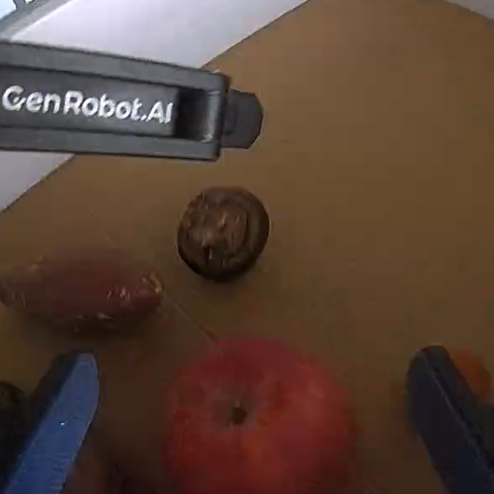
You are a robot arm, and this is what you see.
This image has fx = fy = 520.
**If a grayscale depth render shows close things white and distant things black, which would be whiter, the dark fruit at (223,231) or the red apple?**
the red apple

**Relative to the dark fruit at (223,231), does the red apple belong to the foreground or the background of the shot?**
the foreground

**If this photo were flipped upside down, would the red apple appear below the dark fruit at (223,231)?**
no

